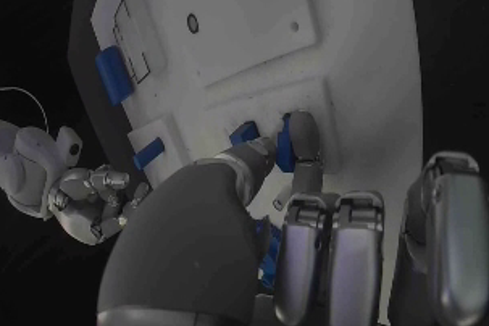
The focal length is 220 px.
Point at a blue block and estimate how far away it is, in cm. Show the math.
Pixel: (113, 73)
Edge pixels: (104, 50), (124, 98)
Apparent span = √((124 − 104)² + (98 − 50)²) = 52 px
Actual span ≈ 5.9 cm
Distance = focal length × actual span / apparent span = 220 × 5.9 / 52 = 25.0 cm
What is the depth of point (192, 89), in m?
0.188
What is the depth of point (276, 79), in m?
0.137
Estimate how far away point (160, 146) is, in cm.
24.1
